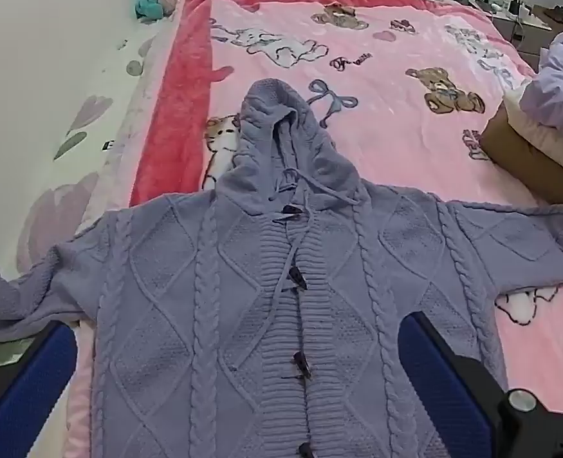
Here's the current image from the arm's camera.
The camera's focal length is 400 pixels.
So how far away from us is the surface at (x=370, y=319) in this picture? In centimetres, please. About 52.0 centimetres
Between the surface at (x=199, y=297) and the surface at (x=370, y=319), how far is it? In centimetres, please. About 23.3 centimetres
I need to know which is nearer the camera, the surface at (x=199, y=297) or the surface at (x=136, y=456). The surface at (x=136, y=456)
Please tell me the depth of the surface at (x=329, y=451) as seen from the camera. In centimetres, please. About 40.6 centimetres
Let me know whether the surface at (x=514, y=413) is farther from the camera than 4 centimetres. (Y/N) Y
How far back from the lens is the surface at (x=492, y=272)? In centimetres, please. About 56.5 centimetres
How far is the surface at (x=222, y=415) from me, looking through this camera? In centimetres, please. About 43.4 centimetres
